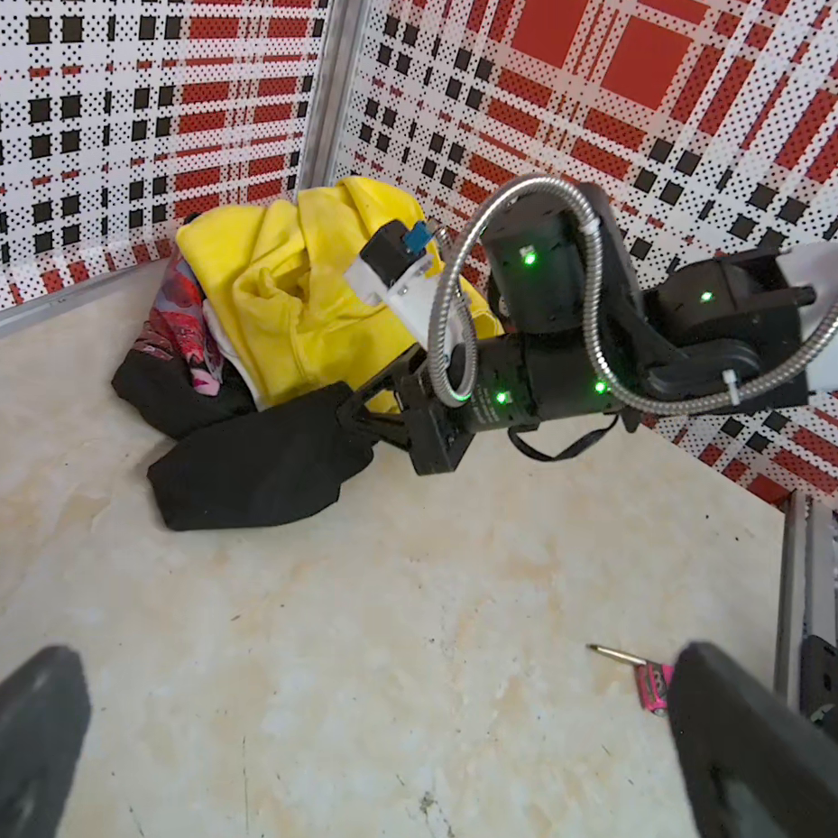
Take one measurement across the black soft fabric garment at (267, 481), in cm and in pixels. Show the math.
Physical size: about 8.8 cm
Edges: (245, 416), (282, 524)
Size in the image = sqrt((282 - 245)^2 + (524 - 416)^2) = 114 px
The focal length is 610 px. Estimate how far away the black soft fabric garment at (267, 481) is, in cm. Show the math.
Distance = focal length * physical size / size in the image = 610 * 8.8 / 114 = 47.1 cm
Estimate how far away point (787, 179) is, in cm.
61.9
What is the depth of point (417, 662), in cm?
44.1
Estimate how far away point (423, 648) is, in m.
0.451
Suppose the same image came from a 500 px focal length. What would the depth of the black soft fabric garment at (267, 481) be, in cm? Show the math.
Distance = focal length * physical size / size in the image = 500 * 8.8 / 114 = 38.6 cm
